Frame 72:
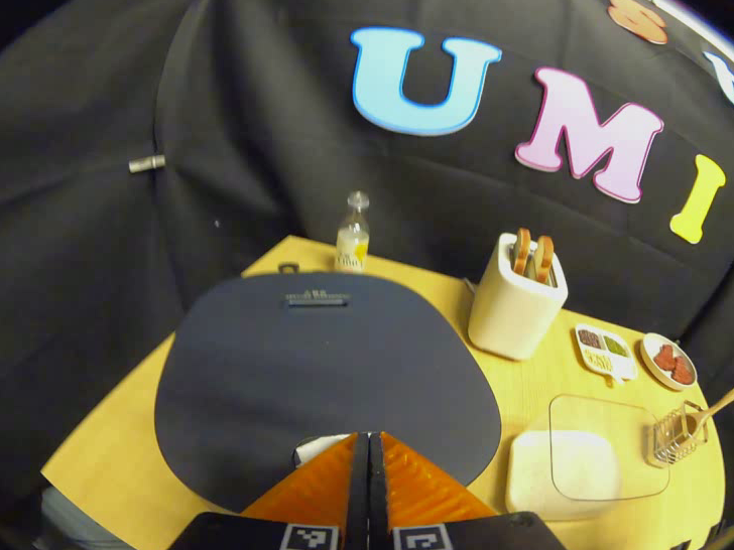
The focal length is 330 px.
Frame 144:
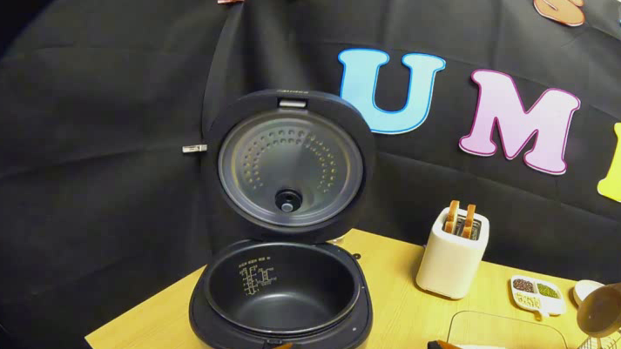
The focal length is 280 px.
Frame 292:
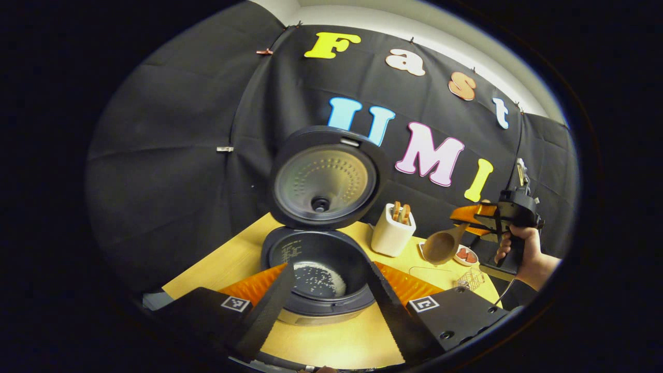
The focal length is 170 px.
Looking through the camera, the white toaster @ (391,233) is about 54.2 centimetres away.
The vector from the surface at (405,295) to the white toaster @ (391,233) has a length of 50.3 centimetres.
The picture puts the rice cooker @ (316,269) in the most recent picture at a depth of 38.4 centimetres.
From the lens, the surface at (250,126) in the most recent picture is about 79.3 centimetres away.
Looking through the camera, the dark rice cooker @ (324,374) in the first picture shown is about 18.7 centimetres away.
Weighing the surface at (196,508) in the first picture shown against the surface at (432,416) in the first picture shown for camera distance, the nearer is the surface at (432,416) in the first picture shown.
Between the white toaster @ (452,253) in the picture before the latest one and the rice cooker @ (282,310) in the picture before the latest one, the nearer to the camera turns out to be the rice cooker.
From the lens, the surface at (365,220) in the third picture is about 86.8 centimetres away.
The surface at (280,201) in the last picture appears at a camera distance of 32.9 centimetres.
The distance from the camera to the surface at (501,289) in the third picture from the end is 46.3 centimetres.
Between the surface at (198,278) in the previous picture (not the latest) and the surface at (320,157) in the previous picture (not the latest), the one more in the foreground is the surface at (320,157) in the previous picture (not the latest).
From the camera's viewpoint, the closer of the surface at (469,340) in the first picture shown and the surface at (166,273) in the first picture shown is the surface at (469,340) in the first picture shown.
